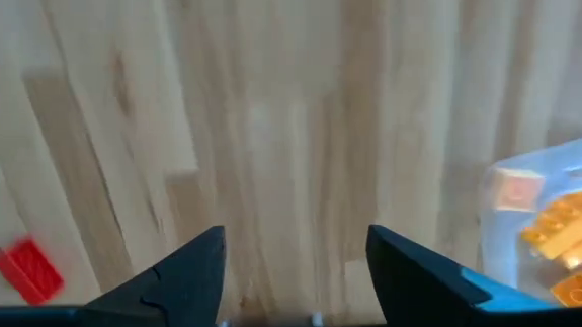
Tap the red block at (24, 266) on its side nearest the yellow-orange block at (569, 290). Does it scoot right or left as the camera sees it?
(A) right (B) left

(B)

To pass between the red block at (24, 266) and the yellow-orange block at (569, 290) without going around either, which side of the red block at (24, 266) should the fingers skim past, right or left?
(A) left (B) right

(B)

